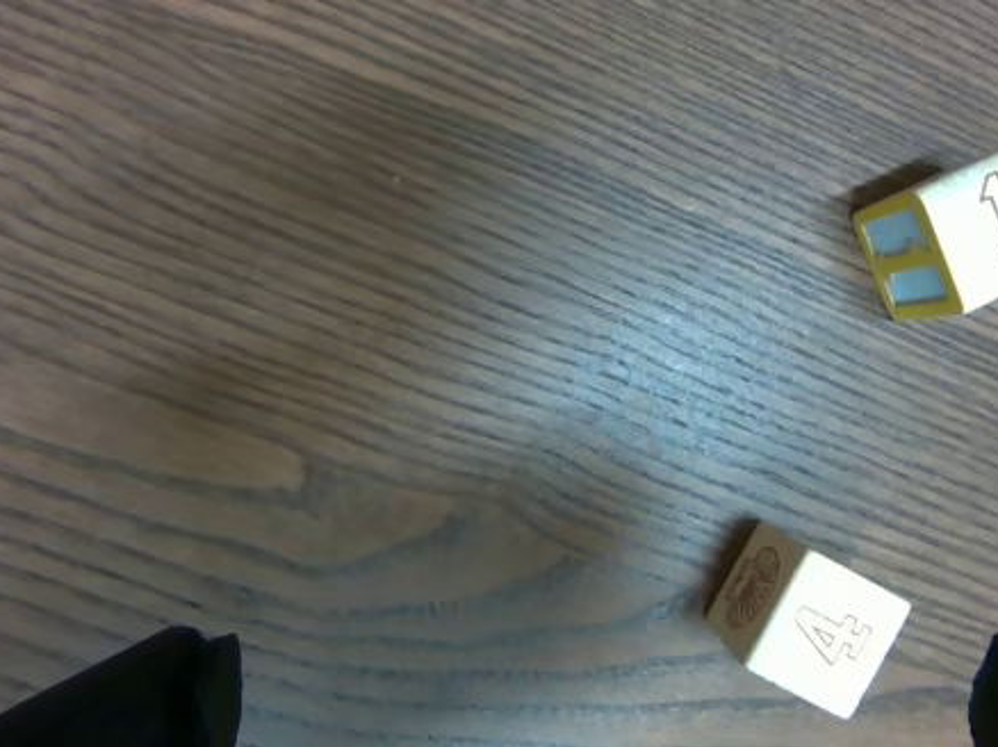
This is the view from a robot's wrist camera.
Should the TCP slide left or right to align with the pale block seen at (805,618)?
Right.

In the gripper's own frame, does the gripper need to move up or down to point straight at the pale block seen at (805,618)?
Down.

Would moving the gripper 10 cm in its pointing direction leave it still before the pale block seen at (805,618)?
Nope.

